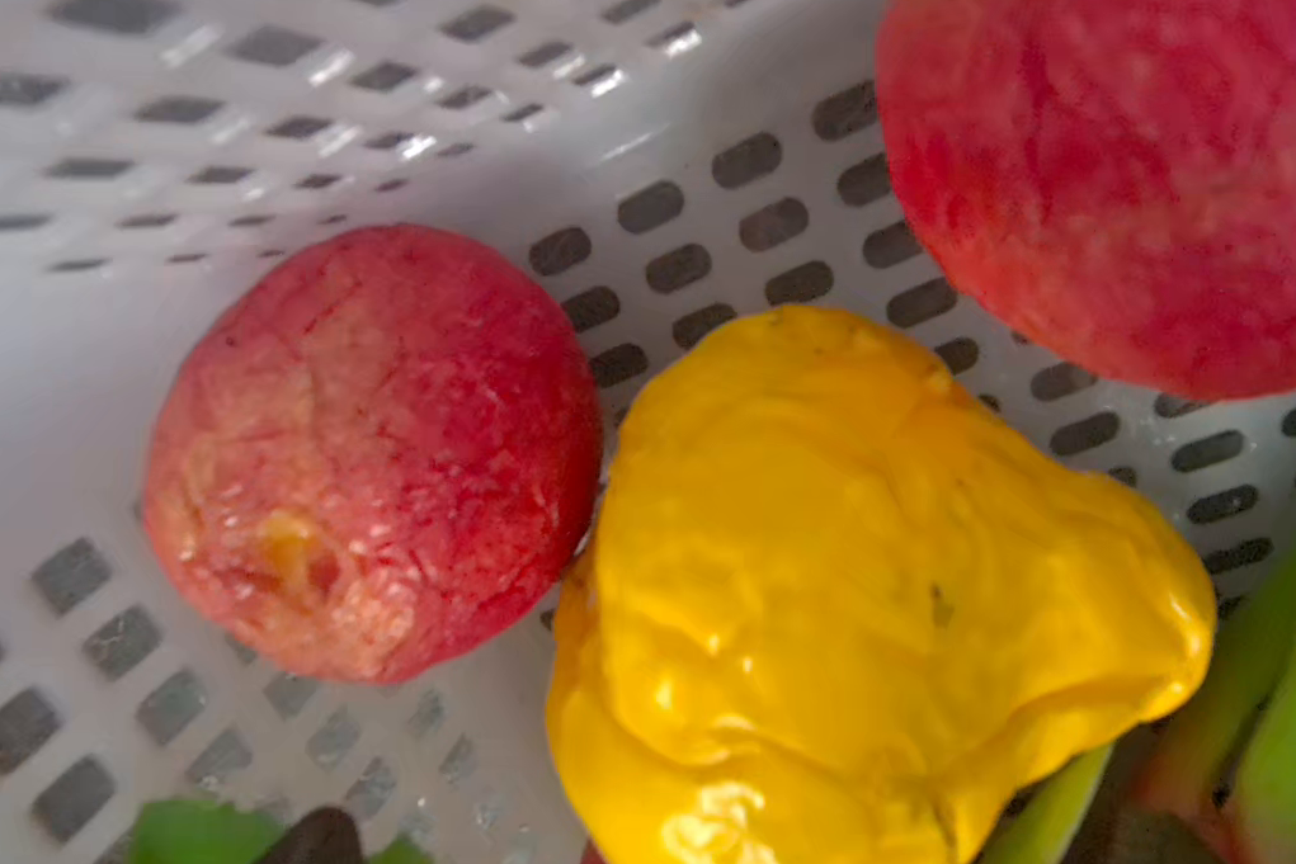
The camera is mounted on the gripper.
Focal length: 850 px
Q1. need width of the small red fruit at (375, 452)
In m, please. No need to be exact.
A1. 0.05

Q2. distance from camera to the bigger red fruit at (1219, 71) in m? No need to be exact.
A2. 0.06

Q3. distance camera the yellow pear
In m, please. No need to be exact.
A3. 0.08

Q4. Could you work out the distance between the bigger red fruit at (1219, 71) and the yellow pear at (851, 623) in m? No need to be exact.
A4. 0.05

